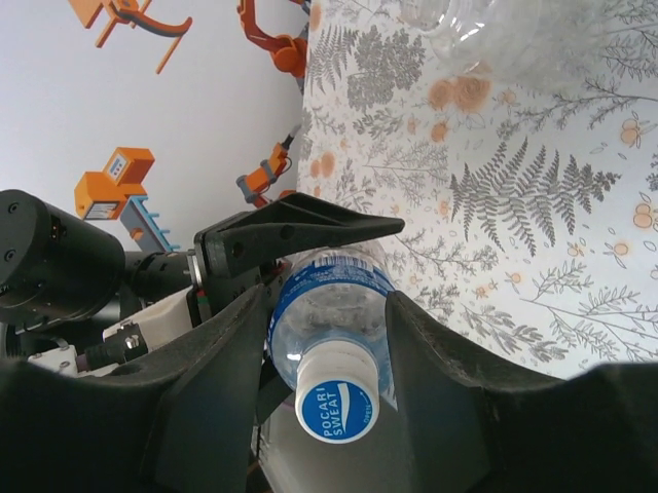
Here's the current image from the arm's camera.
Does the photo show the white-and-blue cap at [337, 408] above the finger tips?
no
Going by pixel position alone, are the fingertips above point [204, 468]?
yes
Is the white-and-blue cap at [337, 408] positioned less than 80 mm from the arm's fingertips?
yes
